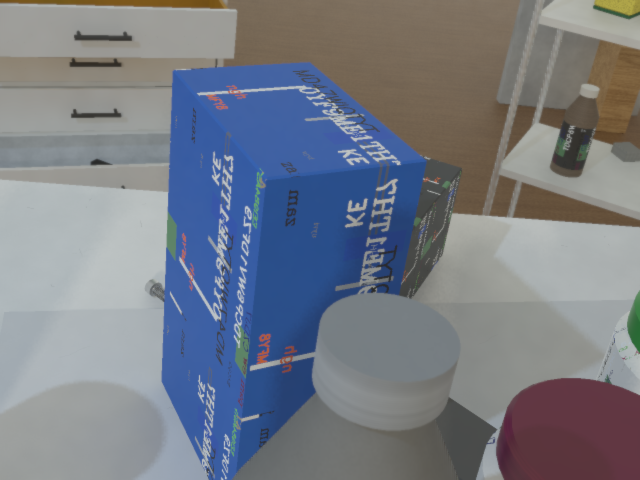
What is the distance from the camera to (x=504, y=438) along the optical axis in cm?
27.3

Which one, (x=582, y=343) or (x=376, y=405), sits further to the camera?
(x=582, y=343)

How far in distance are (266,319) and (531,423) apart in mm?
104

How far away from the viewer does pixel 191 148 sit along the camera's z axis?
0.357m

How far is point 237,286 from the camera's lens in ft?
1.086

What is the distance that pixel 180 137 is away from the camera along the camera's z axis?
368 millimetres

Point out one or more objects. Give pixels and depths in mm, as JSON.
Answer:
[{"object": "box", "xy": [270, 242], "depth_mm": 307}]

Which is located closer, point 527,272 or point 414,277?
point 414,277

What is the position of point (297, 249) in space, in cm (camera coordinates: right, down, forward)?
(-0.8, 0.3, 31.4)

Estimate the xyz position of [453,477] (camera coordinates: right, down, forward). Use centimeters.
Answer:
(3.1, 5.5, 20.1)

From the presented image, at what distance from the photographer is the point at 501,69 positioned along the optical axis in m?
3.659

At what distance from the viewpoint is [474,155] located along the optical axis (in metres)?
2.888

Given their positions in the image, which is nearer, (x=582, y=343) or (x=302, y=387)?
(x=302, y=387)

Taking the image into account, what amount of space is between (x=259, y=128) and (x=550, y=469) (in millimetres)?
157

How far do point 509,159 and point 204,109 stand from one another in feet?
4.191

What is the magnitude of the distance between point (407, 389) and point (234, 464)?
20.9cm

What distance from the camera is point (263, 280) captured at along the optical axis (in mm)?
315

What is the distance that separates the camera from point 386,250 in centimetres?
33.5
